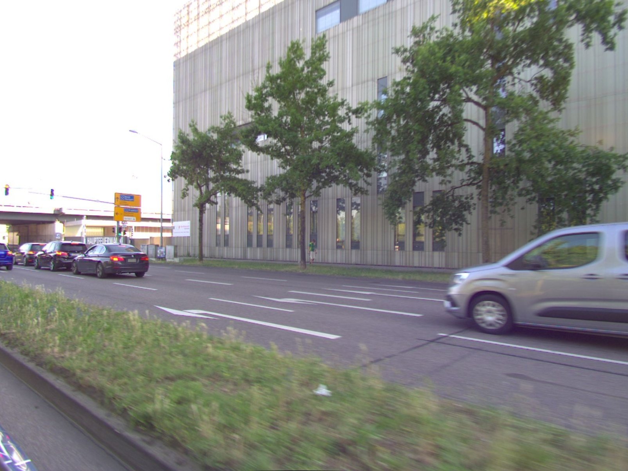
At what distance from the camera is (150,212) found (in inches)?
3034

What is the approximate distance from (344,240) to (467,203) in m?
10.9

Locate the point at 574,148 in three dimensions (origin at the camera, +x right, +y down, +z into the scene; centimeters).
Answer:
(822, -266, 1263)

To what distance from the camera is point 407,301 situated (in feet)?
35.2

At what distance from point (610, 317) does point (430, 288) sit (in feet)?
31.6

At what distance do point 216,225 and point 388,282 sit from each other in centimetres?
2521

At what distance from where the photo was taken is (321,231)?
98.0 ft

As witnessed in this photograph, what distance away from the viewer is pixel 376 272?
22047mm

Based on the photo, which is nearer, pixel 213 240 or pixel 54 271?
pixel 54 271

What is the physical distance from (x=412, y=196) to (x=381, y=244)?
9247 millimetres

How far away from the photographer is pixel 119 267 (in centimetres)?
1561

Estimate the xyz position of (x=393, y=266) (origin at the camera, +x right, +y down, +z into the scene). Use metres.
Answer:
(5.22, 1.99, 26.02)

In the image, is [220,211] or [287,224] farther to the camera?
[220,211]

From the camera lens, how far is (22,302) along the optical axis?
23.8 feet

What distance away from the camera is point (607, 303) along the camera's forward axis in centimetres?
547

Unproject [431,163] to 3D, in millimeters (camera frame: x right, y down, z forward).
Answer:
(5669, -3395, 19113)

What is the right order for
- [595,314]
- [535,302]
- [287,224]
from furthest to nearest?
[287,224] → [535,302] → [595,314]

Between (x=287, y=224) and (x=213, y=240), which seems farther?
(x=213, y=240)

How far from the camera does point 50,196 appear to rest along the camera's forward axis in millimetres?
31437

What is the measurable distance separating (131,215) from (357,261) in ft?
73.9

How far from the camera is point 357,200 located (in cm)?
2790

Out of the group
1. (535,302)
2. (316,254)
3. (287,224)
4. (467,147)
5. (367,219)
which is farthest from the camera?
(287,224)

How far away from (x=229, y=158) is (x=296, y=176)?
23.5 ft
